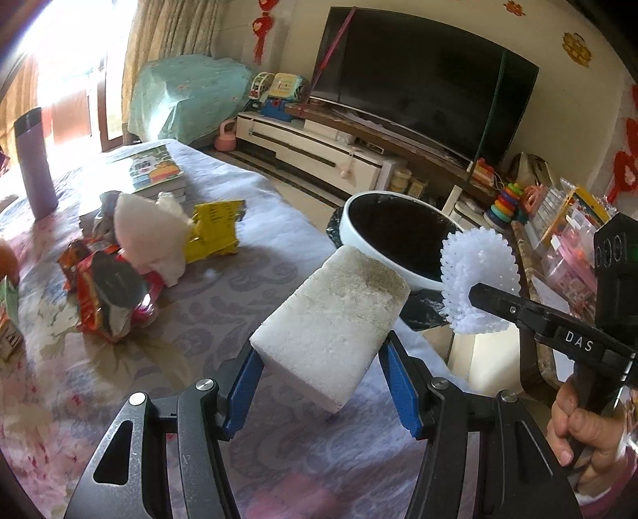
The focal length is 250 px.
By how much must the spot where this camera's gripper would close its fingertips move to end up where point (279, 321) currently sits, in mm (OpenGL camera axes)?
(-18, 15, 27)

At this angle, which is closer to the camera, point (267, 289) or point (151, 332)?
point (151, 332)

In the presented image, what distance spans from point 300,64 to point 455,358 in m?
1.984

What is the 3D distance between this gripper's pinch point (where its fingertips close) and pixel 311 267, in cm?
11.3

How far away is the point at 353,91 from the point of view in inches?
45.03

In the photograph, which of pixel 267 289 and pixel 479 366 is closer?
pixel 267 289

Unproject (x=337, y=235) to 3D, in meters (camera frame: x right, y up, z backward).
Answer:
(0.018, 0.046, -0.296)

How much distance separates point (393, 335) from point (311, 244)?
0.545 ft

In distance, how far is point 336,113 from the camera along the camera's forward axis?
122.7cm

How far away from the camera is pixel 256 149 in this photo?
4.996ft

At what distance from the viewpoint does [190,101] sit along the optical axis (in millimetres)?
1149

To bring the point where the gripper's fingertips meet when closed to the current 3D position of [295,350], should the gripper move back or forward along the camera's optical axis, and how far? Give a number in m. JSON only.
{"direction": "back", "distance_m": 0.035}

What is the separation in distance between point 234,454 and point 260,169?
1600mm

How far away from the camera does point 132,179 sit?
0.255m

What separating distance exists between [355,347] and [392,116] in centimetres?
139.3

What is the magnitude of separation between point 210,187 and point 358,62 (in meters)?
1.331

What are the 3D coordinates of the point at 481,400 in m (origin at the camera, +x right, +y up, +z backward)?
(0.056, -0.045, -0.066)

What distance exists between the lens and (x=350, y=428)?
0.470 feet

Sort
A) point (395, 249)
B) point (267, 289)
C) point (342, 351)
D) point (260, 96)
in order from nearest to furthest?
point (342, 351) < point (267, 289) < point (395, 249) < point (260, 96)

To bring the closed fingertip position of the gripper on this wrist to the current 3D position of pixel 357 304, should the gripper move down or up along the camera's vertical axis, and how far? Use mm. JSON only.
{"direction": "up", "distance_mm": 21}

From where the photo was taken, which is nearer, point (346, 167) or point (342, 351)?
point (342, 351)

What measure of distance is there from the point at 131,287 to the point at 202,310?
0.064 meters

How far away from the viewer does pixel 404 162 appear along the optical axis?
3.854ft

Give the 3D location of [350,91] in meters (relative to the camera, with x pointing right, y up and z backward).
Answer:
(0.162, 1.059, -1.153)

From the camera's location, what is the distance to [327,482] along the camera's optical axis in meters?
0.114

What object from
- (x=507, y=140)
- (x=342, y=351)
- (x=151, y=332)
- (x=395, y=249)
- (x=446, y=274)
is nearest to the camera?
(x=342, y=351)

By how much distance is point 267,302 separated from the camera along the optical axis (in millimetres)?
200
